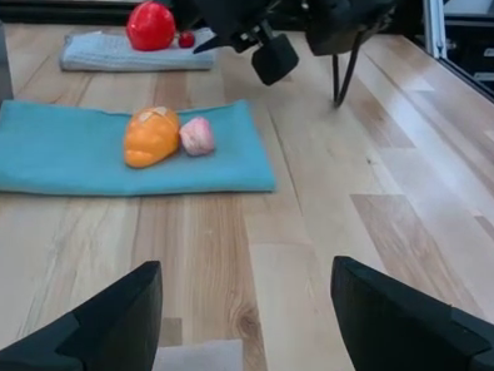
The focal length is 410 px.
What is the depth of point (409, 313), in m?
0.072
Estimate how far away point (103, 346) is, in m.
0.064
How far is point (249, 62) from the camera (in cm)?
54.1
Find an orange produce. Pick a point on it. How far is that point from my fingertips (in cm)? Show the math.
Where the fingertips would meet: pixel (245, 276), depth ≈ 11.0 cm
Orange produce: pixel (151, 128), depth ≈ 32.4 cm
Ahead = object depth − fingertip depth = 32.4 − 11.0 = 21.4 cm
Right of the fingertips ≈ -5.5 cm
Down from the fingertips ≈ -8.1 cm
Total distance = √(ahead² + right² + down²) = √(21.4² + (-5.5)² + (-8.1)²) = 23.5 cm
